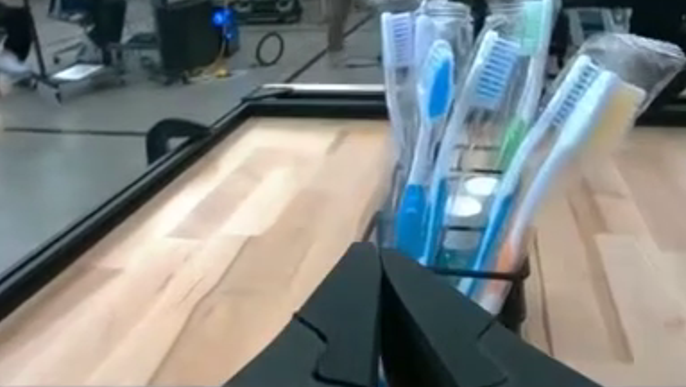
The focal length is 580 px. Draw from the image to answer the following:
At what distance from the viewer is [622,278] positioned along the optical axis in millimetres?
395

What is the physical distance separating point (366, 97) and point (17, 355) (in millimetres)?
491

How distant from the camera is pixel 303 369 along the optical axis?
0.205 ft

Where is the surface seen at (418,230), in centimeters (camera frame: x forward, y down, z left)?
(26.4, 1.6, -3.4)

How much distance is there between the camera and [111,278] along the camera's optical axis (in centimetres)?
40.9

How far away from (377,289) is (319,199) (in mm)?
424

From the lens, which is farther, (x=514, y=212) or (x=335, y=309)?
(x=514, y=212)

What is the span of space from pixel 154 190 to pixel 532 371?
50.5 centimetres

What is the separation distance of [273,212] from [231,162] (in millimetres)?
121

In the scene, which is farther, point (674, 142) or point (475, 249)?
point (674, 142)

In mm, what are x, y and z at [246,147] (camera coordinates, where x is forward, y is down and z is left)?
(622, -50, 105)

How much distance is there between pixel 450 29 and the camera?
10.83 inches

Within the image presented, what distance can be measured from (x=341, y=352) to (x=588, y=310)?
0.339 m

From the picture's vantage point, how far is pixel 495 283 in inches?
9.78

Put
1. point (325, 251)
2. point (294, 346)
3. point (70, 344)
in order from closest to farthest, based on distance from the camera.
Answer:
point (294, 346), point (70, 344), point (325, 251)

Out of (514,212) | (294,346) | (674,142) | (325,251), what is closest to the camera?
(294,346)

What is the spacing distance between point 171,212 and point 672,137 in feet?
1.669

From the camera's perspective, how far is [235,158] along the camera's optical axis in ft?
1.961

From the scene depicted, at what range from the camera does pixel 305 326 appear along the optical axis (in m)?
0.073

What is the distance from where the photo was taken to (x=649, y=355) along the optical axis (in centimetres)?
33.0

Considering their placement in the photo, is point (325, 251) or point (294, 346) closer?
point (294, 346)

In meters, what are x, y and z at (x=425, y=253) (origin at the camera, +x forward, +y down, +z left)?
(0.262, 0.027, -0.036)

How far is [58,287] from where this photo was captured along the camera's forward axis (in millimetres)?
400
